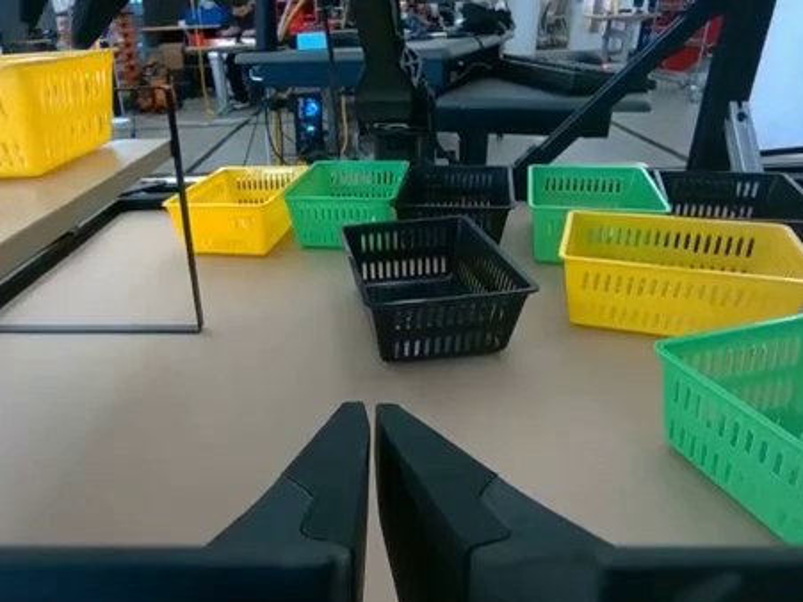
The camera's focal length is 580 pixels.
Which way in the frame, right or left, does the yellow basket seen at (x=672, y=276) need to be nudged to align with the gripper?
A: left
B: right
-> A
Tell me the move, in the camera's own directions (left/right, up/down, forward/back), that brings the green basket seen at (x=773, y=383) to where the yellow basket seen at (x=672, y=276) is.
A: left 1.8 cm / down 6.5 cm / forward 6.4 cm
B: left 1.8 cm / up 6.5 cm / forward 6.4 cm
-> B
